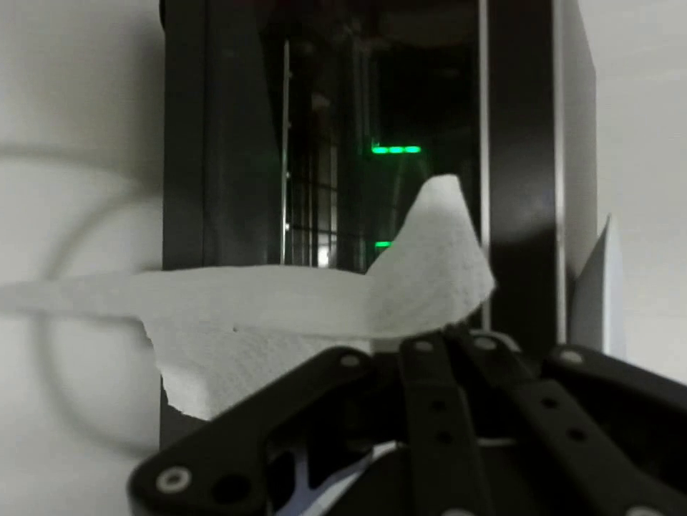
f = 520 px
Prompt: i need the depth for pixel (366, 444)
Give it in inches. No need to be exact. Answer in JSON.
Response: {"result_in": 5}

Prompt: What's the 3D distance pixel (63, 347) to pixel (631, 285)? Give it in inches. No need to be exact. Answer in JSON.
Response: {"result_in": 36}

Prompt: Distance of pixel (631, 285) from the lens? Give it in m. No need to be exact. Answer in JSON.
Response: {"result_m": 0.91}

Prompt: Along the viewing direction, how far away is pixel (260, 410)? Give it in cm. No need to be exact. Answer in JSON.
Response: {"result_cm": 10}

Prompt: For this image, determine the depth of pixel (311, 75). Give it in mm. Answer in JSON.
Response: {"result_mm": 257}

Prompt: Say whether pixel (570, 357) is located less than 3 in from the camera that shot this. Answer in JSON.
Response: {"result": false}

